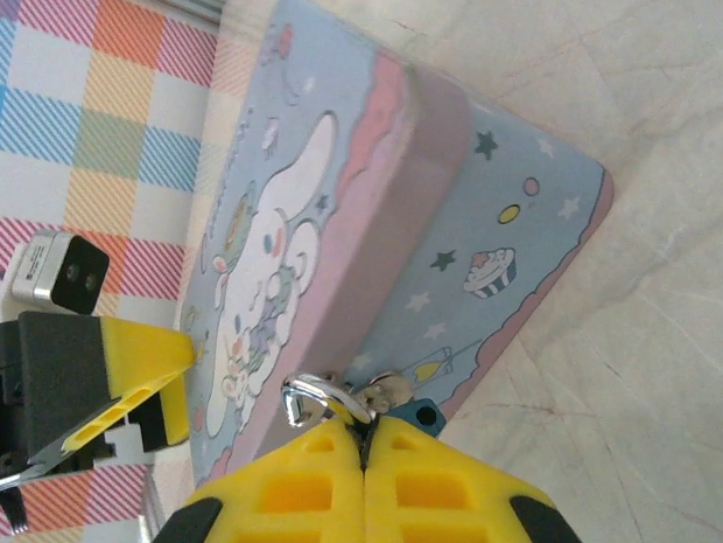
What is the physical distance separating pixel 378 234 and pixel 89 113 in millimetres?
719

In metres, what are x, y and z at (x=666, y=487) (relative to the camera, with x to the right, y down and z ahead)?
(0.073, 0.051, 0.109)

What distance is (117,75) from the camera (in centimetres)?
67.5

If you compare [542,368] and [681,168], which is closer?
[681,168]

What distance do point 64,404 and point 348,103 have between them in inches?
6.21

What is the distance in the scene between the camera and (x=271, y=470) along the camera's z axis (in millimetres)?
71

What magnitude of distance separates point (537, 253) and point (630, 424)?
0.163ft

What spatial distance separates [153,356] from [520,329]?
14.7cm

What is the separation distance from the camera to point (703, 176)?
111 mm

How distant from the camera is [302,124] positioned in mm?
134

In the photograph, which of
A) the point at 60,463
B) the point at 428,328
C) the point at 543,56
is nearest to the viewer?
the point at 428,328

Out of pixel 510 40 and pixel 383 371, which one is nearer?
pixel 383 371

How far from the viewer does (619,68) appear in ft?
0.44

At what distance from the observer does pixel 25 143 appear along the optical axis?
61.8 centimetres

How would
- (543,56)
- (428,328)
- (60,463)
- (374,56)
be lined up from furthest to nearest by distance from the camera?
(60,463)
(543,56)
(428,328)
(374,56)

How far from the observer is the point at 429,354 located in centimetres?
13.8

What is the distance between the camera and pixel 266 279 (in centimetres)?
14.4

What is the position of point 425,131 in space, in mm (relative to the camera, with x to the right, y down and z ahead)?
(13, -28, 92)

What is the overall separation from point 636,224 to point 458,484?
9.2 cm

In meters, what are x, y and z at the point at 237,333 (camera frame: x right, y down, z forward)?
(-0.044, 0.022, 0.162)

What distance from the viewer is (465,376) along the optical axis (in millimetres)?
154
